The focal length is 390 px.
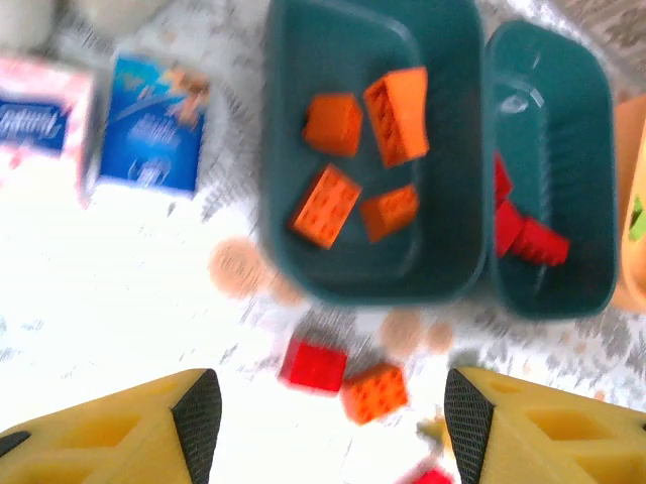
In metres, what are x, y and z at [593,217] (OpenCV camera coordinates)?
(0.254, -0.024, 0.371)

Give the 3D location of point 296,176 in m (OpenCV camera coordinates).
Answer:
(-0.022, -0.048, 0.287)

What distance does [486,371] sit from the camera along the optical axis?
86 millimetres

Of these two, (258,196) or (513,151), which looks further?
(513,151)

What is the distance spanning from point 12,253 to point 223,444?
0.172m

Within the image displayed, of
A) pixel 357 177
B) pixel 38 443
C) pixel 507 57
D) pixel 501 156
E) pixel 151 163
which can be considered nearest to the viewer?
pixel 38 443

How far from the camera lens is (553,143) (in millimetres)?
403

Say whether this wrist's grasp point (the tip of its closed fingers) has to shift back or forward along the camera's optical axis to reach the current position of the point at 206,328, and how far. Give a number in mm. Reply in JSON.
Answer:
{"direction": "forward", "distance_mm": 165}

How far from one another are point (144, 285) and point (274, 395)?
116mm

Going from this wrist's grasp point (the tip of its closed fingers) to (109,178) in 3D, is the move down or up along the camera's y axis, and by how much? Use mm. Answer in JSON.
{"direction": "up", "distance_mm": 69}

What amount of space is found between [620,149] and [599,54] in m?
0.156

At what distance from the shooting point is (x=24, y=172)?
0.196 m

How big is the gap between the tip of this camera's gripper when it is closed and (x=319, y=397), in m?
0.214

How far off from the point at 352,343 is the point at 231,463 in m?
0.118

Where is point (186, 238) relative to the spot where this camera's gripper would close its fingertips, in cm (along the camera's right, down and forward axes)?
(-9.3, -3.7, 16.2)

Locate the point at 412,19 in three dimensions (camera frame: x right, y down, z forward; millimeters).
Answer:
(71, -184, 322)

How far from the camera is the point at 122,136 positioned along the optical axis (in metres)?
0.218

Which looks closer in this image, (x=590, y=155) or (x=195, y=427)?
(x=195, y=427)

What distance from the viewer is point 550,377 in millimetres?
406

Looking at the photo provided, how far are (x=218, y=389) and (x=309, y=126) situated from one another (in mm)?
224

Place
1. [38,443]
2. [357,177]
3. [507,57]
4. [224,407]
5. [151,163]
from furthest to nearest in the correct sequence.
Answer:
1. [507,57]
2. [357,177]
3. [224,407]
4. [151,163]
5. [38,443]

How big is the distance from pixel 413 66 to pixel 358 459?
1.071ft

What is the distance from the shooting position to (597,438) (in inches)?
2.46

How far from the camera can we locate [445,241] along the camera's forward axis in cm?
30.8

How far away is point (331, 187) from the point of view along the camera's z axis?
0.277 metres

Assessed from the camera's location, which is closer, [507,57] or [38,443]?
[38,443]

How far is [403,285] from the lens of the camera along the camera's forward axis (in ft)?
0.971
